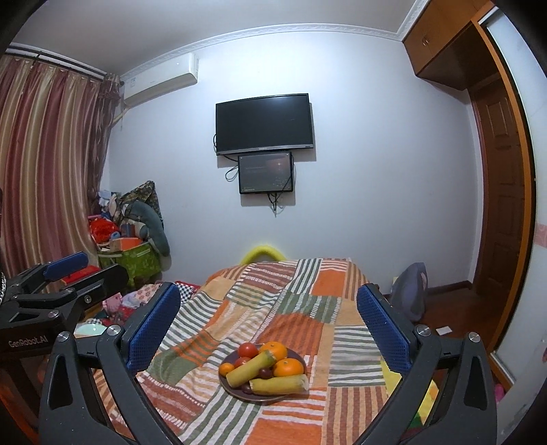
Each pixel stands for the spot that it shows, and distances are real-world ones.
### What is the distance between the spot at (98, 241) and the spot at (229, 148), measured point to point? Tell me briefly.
My estimate is 1.34 metres.

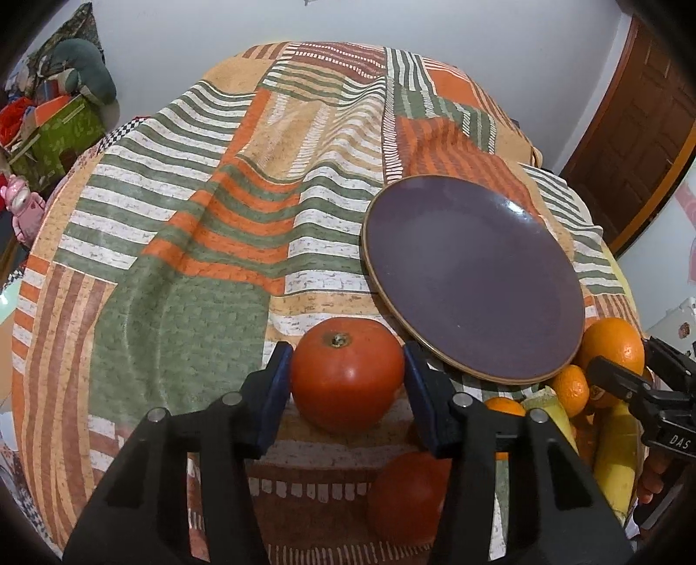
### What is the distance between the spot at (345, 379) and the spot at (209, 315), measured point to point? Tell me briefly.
My estimate is 0.08 metres.

